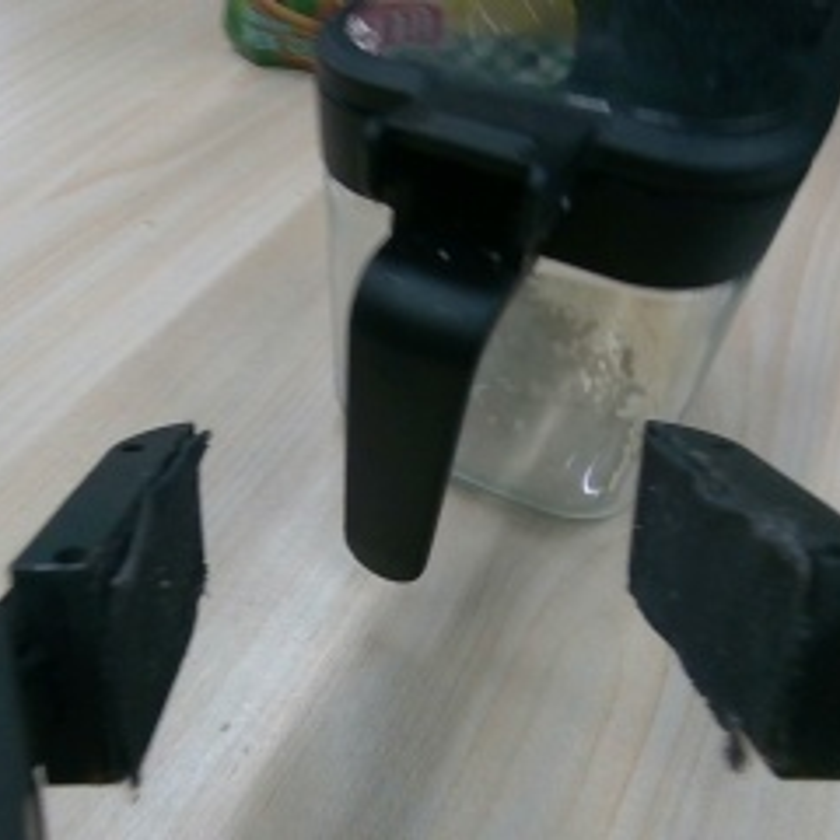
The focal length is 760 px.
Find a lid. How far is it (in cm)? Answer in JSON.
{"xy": [645, 106], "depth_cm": 10.2}
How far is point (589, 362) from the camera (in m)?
0.128
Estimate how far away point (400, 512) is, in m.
0.119
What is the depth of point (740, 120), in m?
0.100
